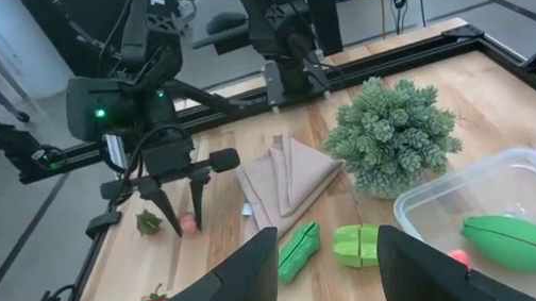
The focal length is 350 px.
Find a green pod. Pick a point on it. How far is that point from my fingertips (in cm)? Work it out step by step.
Where the fingertips would meet: pixel (329, 238), depth ≈ 10.9 cm
Green pod: pixel (513, 241), depth ≈ 31.9 cm
Ahead = object depth − fingertip depth = 31.9 − 10.9 = 21.0 cm
Right of the fingertips ≈ 19.2 cm
Down from the fingertips ≈ 3.9 cm
Straight-line distance = √(ahead² + right² + down²) = √(21.0² + 19.2² + 3.9²) = 28.7 cm
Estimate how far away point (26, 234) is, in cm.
211.4
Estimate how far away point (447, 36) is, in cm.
70.8
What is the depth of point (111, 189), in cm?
43.6
